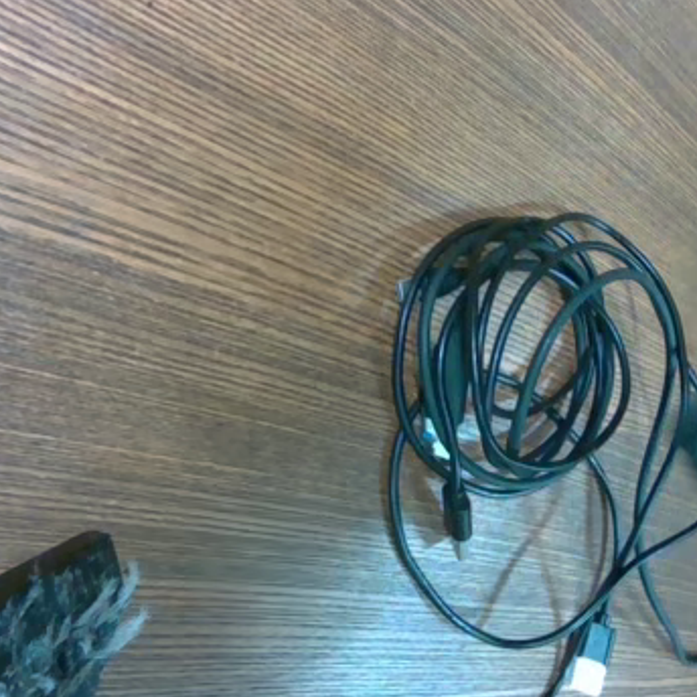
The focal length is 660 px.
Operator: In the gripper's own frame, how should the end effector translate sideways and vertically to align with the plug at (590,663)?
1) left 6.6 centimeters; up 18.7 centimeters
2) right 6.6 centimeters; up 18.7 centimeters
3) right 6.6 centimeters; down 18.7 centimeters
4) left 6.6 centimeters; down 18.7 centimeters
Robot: 3) right 6.6 centimeters; down 18.7 centimeters
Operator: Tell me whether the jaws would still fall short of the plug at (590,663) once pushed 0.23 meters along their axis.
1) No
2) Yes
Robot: 1) No
